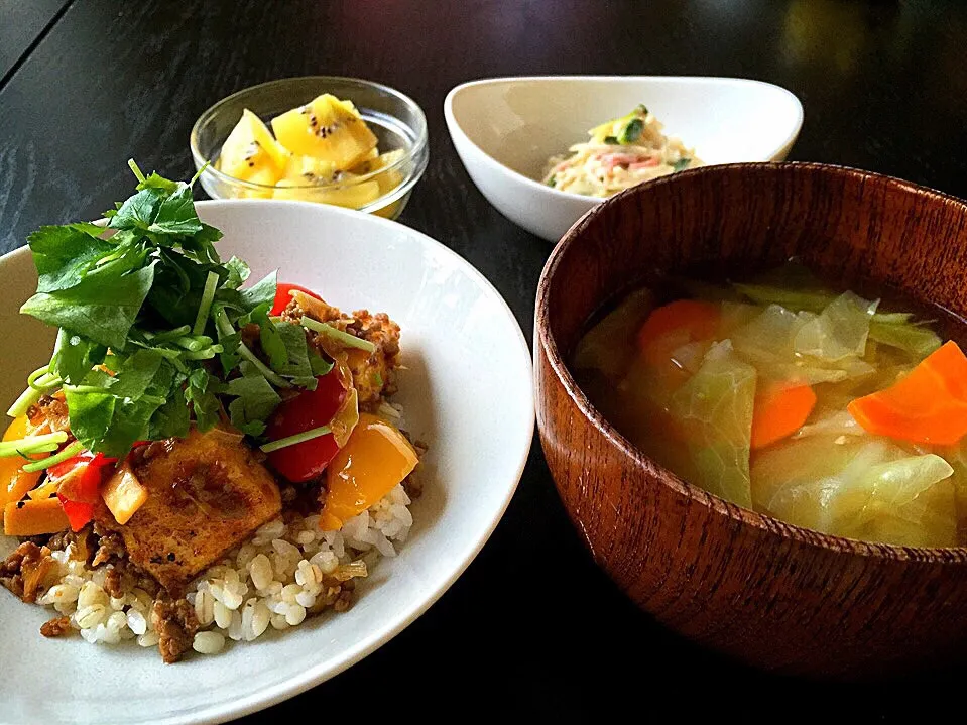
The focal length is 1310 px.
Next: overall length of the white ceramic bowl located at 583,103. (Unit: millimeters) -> 137 millimeters
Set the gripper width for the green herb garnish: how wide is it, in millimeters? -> 80 millimeters
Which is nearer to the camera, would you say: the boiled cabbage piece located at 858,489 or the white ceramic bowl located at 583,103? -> the boiled cabbage piece
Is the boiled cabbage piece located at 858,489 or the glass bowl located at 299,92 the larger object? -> the glass bowl
